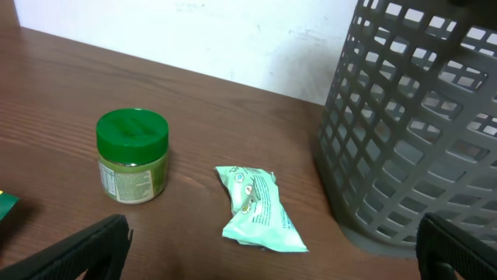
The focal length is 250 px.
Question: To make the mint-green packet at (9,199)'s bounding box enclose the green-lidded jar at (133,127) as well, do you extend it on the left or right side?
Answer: right

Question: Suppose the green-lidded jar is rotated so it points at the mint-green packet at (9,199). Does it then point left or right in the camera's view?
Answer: left

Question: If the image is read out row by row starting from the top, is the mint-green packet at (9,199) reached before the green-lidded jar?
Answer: no

